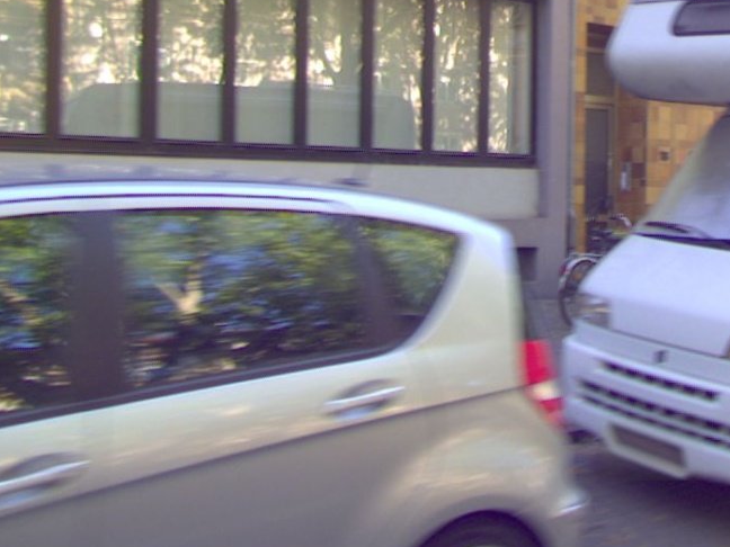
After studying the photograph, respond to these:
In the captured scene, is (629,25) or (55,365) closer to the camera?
(55,365)

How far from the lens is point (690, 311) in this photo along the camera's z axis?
516 centimetres

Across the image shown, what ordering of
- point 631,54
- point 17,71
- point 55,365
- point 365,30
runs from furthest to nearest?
point 365,30 > point 17,71 > point 631,54 > point 55,365

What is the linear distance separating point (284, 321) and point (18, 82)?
23.4 feet

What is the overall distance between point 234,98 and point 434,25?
259cm

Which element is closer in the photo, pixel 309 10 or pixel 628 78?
pixel 628 78

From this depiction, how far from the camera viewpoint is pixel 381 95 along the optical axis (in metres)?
12.1

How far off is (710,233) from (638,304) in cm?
61

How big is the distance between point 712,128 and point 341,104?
6050 mm

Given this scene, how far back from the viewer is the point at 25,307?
13.8ft

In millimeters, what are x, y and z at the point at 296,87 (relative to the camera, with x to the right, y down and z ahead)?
(-634, -1777, 11281)

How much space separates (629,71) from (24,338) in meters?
3.63

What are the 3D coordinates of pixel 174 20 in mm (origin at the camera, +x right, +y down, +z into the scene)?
(-1744, -2302, 10954)

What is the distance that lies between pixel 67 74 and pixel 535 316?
7.84m

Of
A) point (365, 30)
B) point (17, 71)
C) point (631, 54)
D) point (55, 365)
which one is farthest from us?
point (365, 30)

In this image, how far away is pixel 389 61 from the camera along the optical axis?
1208cm

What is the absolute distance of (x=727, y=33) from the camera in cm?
553

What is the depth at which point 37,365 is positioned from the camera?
13.7 ft

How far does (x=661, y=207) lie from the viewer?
20.1 ft

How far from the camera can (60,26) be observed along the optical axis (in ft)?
34.1

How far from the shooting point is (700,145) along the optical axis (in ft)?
20.6

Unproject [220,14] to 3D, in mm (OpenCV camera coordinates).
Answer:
(-1336, -2392, 10981)

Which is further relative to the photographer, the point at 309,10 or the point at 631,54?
the point at 309,10
